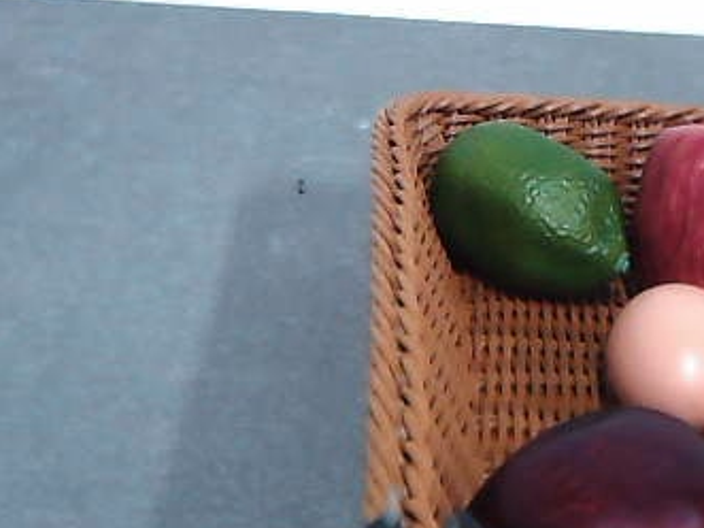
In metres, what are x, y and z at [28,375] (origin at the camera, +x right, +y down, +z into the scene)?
(-0.110, 0.038, 0.339)

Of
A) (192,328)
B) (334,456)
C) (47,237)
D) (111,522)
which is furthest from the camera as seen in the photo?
(47,237)

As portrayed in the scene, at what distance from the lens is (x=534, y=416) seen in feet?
1.021

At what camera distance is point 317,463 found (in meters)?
0.304

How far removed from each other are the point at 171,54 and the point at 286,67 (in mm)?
72

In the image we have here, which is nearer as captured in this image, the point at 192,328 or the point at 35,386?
the point at 35,386

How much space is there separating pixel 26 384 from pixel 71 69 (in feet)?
1.000

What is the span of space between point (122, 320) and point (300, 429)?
0.301ft

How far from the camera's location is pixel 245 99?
0.568 m

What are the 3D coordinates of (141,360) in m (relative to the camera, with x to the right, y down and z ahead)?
(-0.074, 0.035, 0.349)

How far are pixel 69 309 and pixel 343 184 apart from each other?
156 mm

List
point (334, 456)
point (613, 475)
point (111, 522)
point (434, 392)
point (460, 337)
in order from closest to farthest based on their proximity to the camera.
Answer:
point (613, 475)
point (434, 392)
point (111, 522)
point (334, 456)
point (460, 337)

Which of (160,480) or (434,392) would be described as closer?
(434,392)

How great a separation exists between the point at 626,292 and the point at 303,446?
0.150m

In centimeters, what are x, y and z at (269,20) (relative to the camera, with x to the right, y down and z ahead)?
(-5.8, -17.2, 70.1)

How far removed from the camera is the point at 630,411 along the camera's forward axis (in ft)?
0.727

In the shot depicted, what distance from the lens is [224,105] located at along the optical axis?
557 mm

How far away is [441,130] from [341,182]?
0.090 m

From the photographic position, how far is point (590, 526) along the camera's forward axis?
19.3cm

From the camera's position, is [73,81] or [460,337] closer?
[460,337]

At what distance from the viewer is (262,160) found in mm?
496

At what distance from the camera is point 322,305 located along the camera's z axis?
38.3 centimetres

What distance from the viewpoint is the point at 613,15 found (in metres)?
0.713
